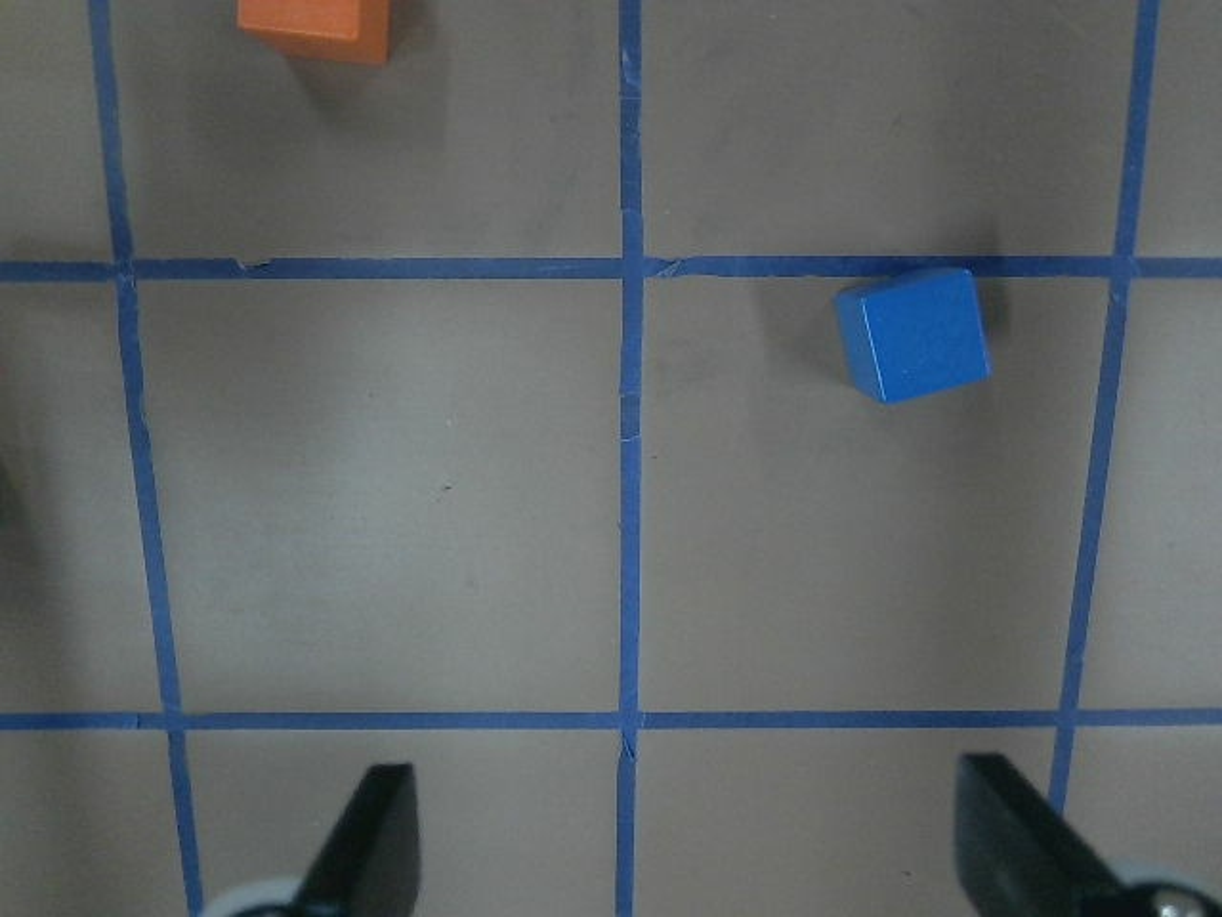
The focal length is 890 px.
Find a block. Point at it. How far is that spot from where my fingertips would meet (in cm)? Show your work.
Where the fingertips would meet: at (680, 780), depth ≈ 16.0 cm
Block: at (909, 329), depth ≈ 38.5 cm
Ahead = object depth − fingertip depth = 38.5 − 16.0 = 22.5 cm
Right of the fingertips ≈ 11.6 cm
Down from the fingertips ≈ -11.5 cm
Straight-line distance = √(ahead² + right² + down²) = √(22.5² + 11.6² + (-11.5)²) = 27.8 cm
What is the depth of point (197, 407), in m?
0.443
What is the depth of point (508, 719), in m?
0.481
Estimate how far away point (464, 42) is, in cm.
40.7
